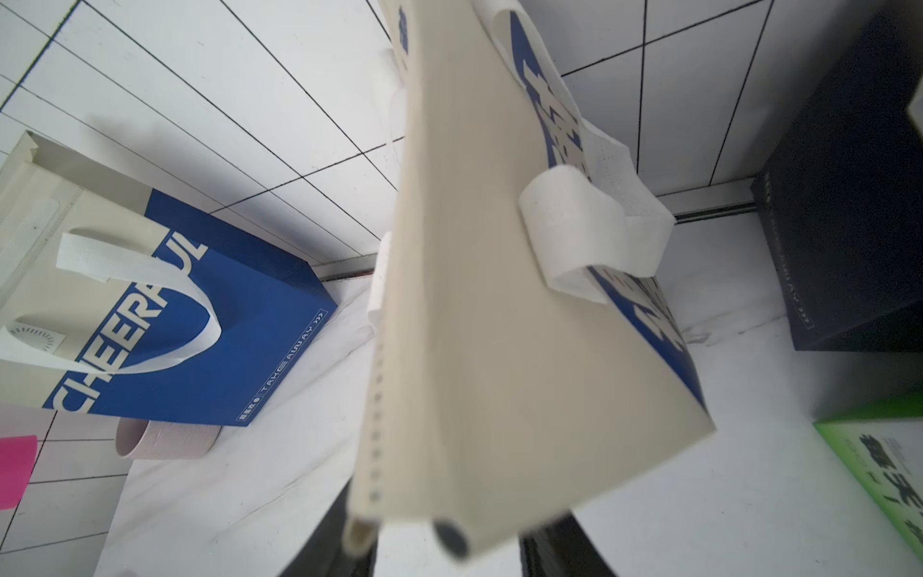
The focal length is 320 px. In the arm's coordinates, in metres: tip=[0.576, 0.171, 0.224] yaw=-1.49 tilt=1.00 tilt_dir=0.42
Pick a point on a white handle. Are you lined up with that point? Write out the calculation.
White handle: at (91, 257)
Where the gripper would land if it went straight down: (565, 463)
Error right in the image: about -0.301 m
Error up in the image: about 0.132 m
Image right, in the arm's axes = (cos(yaw), sin(yaw)) = (cos(-1.49), sin(-1.49)) = (0.081, -0.997)
Image up, in the arm's axes = (-sin(yaw), cos(yaw)) = (0.997, 0.081)
Move = error right * image right + error up * image up = -0.301 * (0.081, -0.997) + 0.132 * (0.997, 0.081) = (0.107, 0.311) m
Goal = tip + move = (0.576, 0.171) + (0.107, 0.311) = (0.683, 0.482) m
Length of the move = sqrt(0.107^2 + 0.311^2) = 0.329 m
Lined up (within 0.02 m)? 0.329 >= 0.02, so no
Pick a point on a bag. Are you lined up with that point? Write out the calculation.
Bag: at (161, 317)
Where the gripper would land if it went straight down: (565, 463)
Error right in the image: about -0.318 m
Error up in the image: about 0.109 m
Image right, in the arm's axes = (cos(yaw), sin(yaw)) = (cos(-1.49), sin(-1.49)) = (0.081, -0.997)
Image up, in the arm's axes = (-sin(yaw), cos(yaw)) = (0.997, 0.081)
Move = error right * image right + error up * image up = -0.318 * (0.081, -0.997) + 0.109 * (0.997, 0.081) = (0.083, 0.326) m
Goal = tip + move = (0.576, 0.171) + (0.083, 0.326) = (0.659, 0.497) m
Length of the move = sqrt(0.083^2 + 0.326^2) = 0.336 m
Lined up (within 0.02 m)? 0.336 >= 0.02, so no
